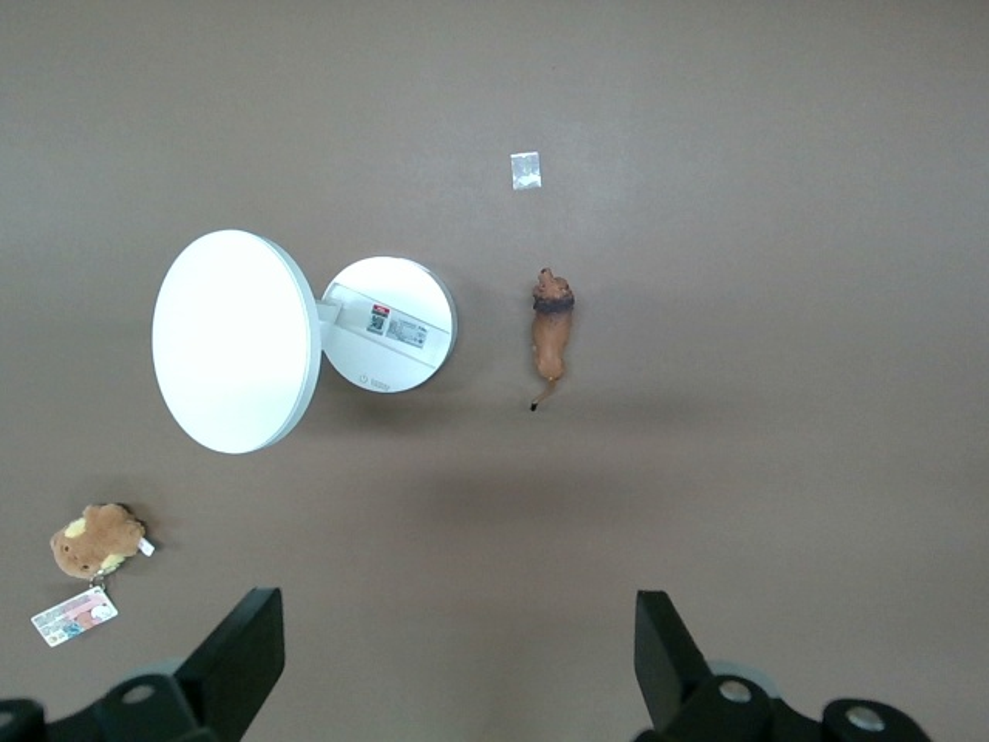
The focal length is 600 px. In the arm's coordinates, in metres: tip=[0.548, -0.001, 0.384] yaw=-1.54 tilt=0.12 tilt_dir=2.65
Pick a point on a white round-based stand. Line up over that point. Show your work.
White round-based stand: at (388, 325)
Going straight down, the gripper lands at: (514, 363)
Offset right in the picture ≈ -0.107 m
Offset up in the picture ≈ 0.040 m
Picture right, in the arm's axes = (cos(yaw), sin(yaw)) = (cos(-1.54), sin(-1.54)) = (0.031, -1.000)
Picture up, in the arm's axes = (-sin(yaw), cos(yaw)) = (1.000, 0.031)
Move = offset right × picture right + offset up × picture up = -0.107 × (0.031, -1.000) + 0.040 × (1.000, 0.031) = (0.037, 0.108) m
Target = tip + move = (0.548, -0.001) + (0.037, 0.108) = (0.585, 0.107) m
Length of the move = √(0.037² + 0.108²) = 0.114 m
Lined up to begin with (within 0.02 m)? 0.114 ≥ 0.02, so no
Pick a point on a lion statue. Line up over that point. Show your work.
Lion statue: at (549, 333)
Going straight down, the gripper lands at: (514, 363)
Offset right in the picture ≈ 0.031 m
Offset up in the picture ≈ 0.034 m
Picture right, in the arm's axes = (cos(yaw), sin(yaw)) = (cos(-1.54), sin(-1.54)) = (0.031, -1.000)
Picture up, in the arm's axes = (-sin(yaw), cos(yaw)) = (1.000, 0.031)
Move = offset right × picture right + offset up × picture up = 0.031 × (0.031, -1.000) + 0.034 × (1.000, 0.031) = (0.035, -0.030) m
Target = tip + move = (0.548, -0.001) + (0.035, -0.030) = (0.583, -0.031) m
Length of the move = √(0.035² + (-0.030)²) = 0.046 m
Lined up to begin with (within 0.02 m)? 0.046 ≥ 0.02, so no
